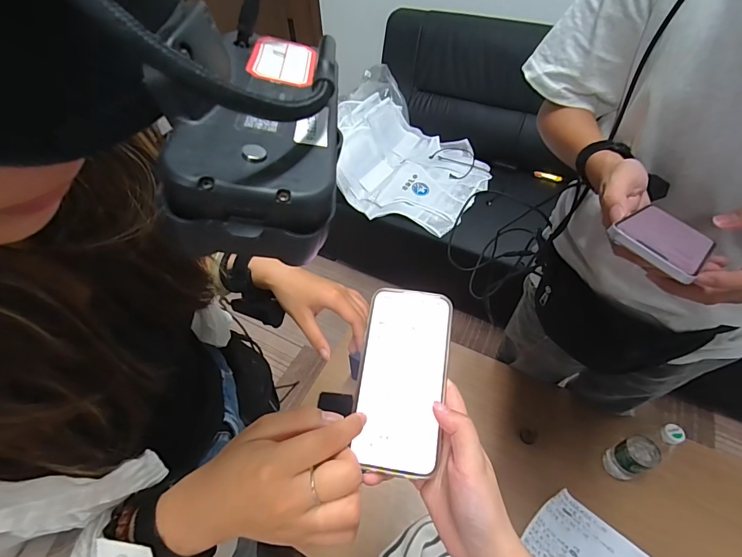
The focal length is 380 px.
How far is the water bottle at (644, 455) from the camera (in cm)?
75.6
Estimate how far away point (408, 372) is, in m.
0.316
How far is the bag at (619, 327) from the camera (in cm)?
63.8
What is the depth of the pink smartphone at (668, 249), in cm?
34.7
